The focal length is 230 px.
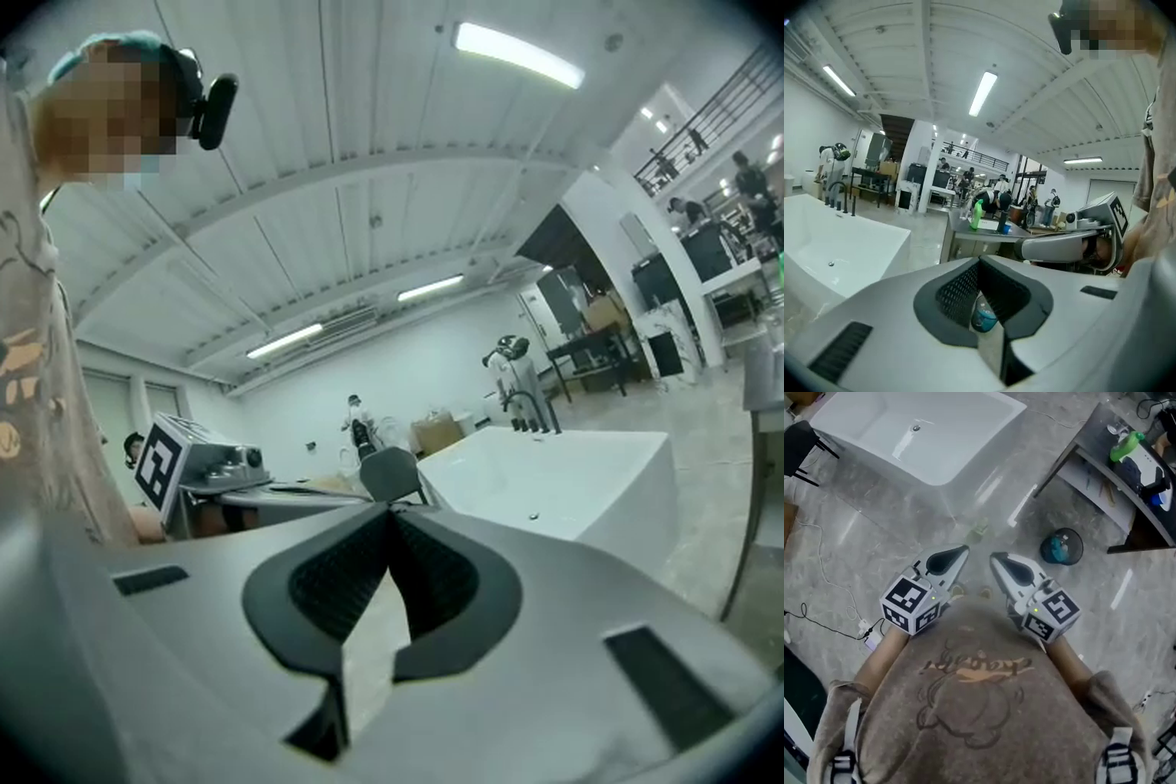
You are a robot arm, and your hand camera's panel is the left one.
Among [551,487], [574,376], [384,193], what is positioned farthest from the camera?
[574,376]

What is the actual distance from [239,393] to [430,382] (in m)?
3.749

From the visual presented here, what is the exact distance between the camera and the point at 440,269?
11.459 ft

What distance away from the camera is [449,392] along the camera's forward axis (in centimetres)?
437.9

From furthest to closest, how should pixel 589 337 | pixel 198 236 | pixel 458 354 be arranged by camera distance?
pixel 458 354 → pixel 589 337 → pixel 198 236

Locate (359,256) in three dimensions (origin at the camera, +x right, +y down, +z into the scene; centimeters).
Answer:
(-40.7, -169.6, 262.4)

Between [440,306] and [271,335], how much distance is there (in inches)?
124.65

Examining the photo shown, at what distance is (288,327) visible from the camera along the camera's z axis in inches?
124.94

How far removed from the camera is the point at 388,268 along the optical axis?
309.1 cm

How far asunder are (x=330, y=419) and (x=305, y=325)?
177.0 centimetres

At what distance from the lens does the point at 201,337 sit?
102.19 inches

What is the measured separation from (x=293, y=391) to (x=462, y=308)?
3841 millimetres

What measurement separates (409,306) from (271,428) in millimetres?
3565

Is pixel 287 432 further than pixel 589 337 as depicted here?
Yes

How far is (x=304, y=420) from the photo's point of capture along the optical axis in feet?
13.612

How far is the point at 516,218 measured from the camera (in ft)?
9.456

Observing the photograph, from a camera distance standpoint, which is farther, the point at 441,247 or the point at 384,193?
the point at 441,247

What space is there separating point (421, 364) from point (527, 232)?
300.7cm

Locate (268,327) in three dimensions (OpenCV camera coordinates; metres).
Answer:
(-1.671, -0.861, 2.849)

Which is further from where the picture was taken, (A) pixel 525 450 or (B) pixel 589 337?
(B) pixel 589 337

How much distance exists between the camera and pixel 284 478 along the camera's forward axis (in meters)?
3.988

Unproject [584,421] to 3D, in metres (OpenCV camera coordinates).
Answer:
(2.257, 0.358, 2.267)

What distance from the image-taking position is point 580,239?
2.887 metres
